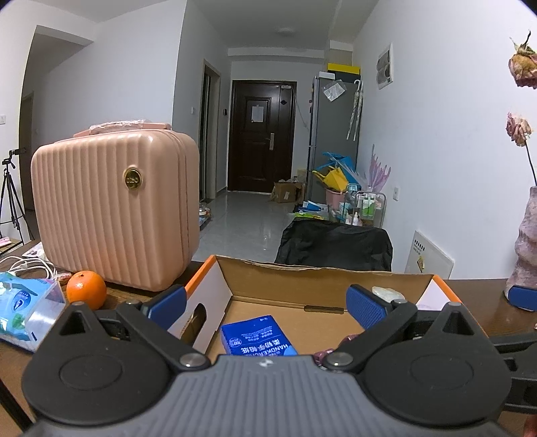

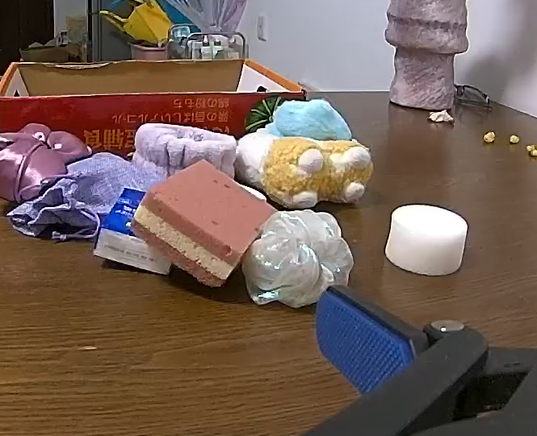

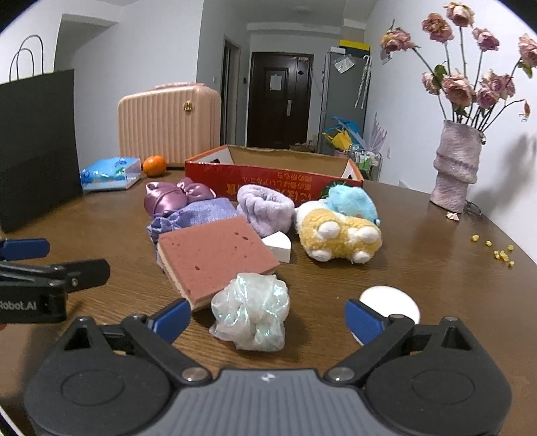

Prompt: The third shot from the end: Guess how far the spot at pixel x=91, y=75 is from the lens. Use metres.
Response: 2.14

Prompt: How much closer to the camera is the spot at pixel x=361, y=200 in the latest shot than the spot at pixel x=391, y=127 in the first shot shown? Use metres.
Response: 1.36

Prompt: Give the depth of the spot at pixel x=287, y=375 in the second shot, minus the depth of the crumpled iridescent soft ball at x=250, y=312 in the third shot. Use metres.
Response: 0.15

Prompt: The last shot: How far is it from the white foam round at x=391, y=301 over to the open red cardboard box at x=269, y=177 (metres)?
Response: 0.30

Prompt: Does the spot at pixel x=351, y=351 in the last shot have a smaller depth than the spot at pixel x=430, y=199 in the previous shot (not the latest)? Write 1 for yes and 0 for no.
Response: 1

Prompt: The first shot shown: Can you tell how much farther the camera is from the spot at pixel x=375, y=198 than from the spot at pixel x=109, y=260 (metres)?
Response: 1.43

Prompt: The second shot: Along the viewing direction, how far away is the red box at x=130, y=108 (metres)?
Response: 0.60

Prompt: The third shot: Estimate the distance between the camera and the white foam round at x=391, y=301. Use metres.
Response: 0.20

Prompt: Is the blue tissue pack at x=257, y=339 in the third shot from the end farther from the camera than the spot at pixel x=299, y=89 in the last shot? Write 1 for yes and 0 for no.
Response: 0

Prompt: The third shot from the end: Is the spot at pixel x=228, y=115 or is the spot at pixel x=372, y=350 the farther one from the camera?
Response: spot at pixel x=228, y=115

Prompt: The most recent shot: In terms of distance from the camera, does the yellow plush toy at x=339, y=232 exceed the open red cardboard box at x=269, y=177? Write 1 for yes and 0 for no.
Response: 0

